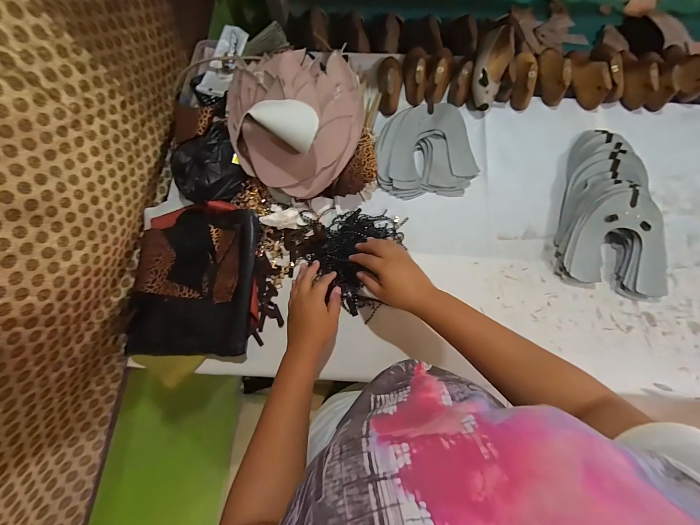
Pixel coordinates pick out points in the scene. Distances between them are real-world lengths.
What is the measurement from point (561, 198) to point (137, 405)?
0.98 metres

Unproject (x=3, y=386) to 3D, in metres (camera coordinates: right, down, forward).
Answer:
(-0.411, 0.147, 0.349)

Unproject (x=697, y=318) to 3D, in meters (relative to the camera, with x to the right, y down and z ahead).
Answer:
(0.584, 0.093, 0.495)

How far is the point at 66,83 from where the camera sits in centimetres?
37.5

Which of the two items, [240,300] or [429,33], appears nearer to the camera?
[240,300]

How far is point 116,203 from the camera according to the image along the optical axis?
0.48 m

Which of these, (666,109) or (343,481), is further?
(666,109)

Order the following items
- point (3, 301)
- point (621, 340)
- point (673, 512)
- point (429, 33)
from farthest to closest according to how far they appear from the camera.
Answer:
point (429, 33) → point (621, 340) → point (3, 301) → point (673, 512)

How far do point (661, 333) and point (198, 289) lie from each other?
777 millimetres

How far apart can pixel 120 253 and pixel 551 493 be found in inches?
25.16

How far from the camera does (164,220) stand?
1.809ft

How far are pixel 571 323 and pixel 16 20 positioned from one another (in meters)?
0.84

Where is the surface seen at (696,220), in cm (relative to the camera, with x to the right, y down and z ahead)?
(63.9, -7.7, 54.3)

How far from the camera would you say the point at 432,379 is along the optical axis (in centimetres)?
33.3

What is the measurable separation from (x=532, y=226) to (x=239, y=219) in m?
0.53

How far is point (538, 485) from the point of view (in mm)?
161

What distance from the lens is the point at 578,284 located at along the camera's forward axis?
51.7cm

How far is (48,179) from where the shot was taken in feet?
1.22

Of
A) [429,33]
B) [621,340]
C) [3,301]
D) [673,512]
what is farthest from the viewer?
[429,33]

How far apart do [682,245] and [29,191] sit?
3.248 feet

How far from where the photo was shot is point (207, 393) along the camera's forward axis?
984 mm

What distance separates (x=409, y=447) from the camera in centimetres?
19.5

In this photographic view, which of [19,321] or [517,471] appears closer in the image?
[517,471]
